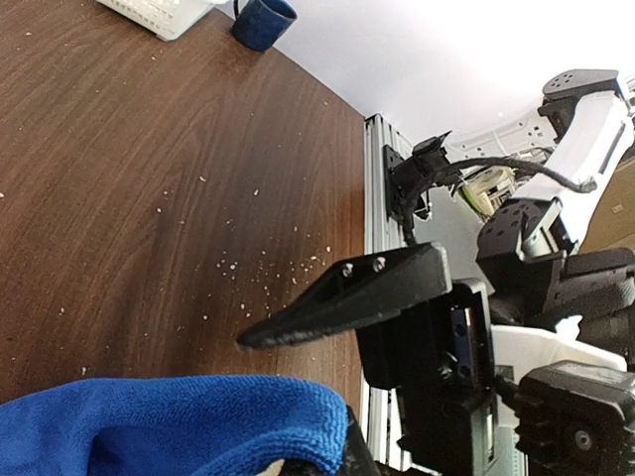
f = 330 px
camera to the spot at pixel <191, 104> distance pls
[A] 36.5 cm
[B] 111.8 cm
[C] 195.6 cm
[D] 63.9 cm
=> A
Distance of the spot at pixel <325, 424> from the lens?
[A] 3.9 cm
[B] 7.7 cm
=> B
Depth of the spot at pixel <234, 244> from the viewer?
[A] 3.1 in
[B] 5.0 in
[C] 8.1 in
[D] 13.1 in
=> D
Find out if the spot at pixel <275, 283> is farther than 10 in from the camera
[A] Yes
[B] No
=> A
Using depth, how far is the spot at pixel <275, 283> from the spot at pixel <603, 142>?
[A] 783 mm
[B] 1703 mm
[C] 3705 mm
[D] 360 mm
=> D
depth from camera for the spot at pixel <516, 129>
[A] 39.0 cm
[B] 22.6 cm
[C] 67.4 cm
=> A
